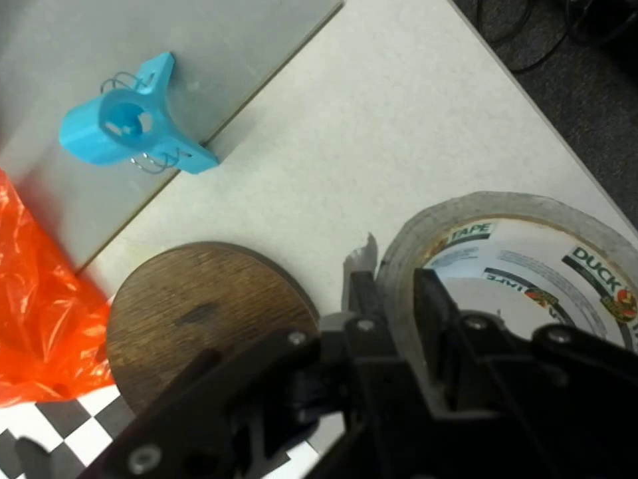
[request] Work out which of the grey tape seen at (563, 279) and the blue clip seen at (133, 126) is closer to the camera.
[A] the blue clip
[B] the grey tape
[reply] B
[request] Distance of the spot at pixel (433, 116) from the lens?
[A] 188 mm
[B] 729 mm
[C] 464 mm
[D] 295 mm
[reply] D
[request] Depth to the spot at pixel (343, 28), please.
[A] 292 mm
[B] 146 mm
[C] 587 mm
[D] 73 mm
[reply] A
